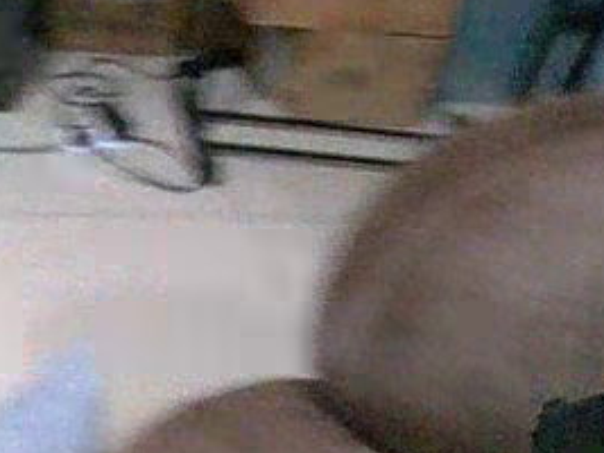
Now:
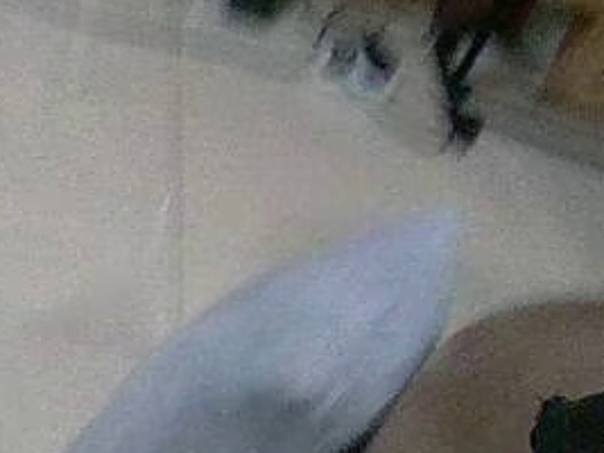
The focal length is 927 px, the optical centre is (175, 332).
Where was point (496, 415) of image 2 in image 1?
out of view
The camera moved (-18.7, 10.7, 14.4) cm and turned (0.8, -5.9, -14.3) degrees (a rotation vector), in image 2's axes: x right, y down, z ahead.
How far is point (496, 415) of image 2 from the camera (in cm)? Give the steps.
Same point in image 1: out of view, so can't triangulate
Estimated depth ≈ 47.0 cm
